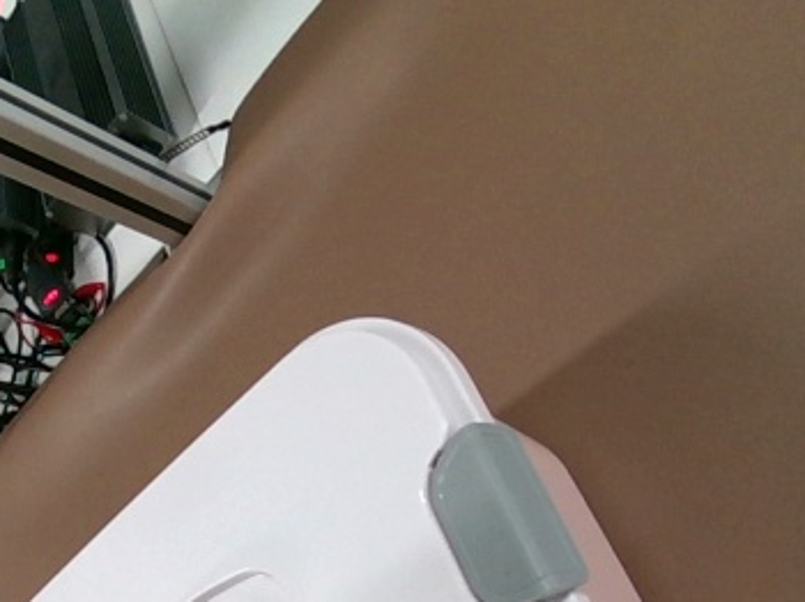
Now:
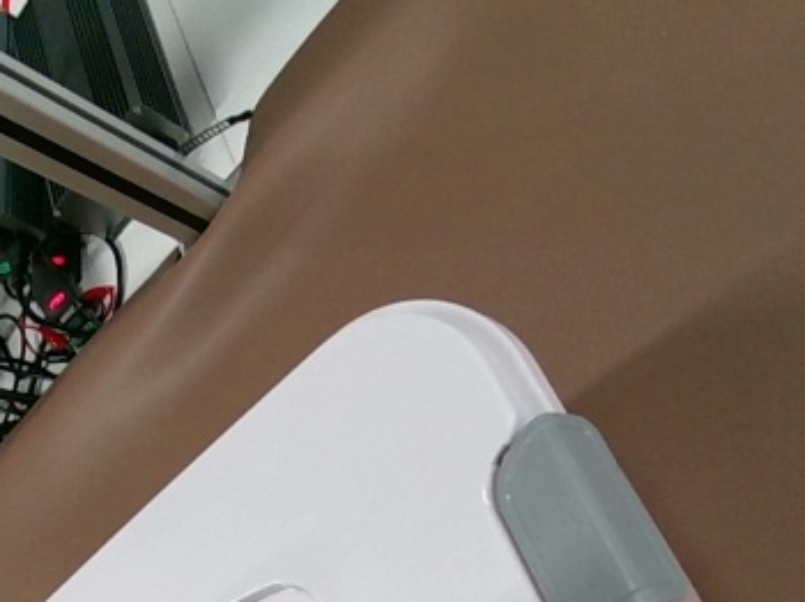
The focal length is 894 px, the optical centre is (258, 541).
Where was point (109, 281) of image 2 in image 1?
[100, 277]
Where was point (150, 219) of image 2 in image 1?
[135, 223]
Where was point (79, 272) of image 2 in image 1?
[72, 268]
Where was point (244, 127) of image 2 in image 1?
[224, 135]
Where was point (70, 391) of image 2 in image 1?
[63, 388]
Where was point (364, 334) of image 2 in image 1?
[321, 349]
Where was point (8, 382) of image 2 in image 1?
[6, 374]
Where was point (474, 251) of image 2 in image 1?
[436, 257]
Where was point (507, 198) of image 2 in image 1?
[464, 207]
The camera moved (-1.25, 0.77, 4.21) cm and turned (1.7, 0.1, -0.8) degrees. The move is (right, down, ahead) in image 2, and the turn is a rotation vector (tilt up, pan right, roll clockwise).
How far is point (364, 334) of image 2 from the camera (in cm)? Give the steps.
In image 1: (321, 349)
Lens distortion: small
Without the rotation = (321, 349) rotated by (-1.7, -0.1, 0.8) degrees = (322, 377)
Disparity in y = 377 - 334 = 43 px
Pixels from centre = 377 - 541 = -164 px
Depth = (focal length × move down - pixels from centre × move ahead) / disparity = (894 × 0.77 - (-164) × 4.21) / 43 = (688.38 - (-690.44)) / 43 = 1378.82 / 43 = 32.1 cm
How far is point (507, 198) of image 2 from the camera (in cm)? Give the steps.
In image 1: (464, 207)
Lens distortion: small
Without the rotation = (464, 207) rotated by (-1.7, -0.1, 0.8) degrees = (465, 240)
Disparity in x = 465 - 507 = -42 px
Pixels from centre = 465 - 258 = 207 px
Depth = (focal length × move right - pixels from centre × move ahead) / disparity = (894 × (-1.25) - 207 × 4.21) / (-42) = (-1117.5 - 871.47) / (-42) = -1988.97 / (-42) = 47.4 cm
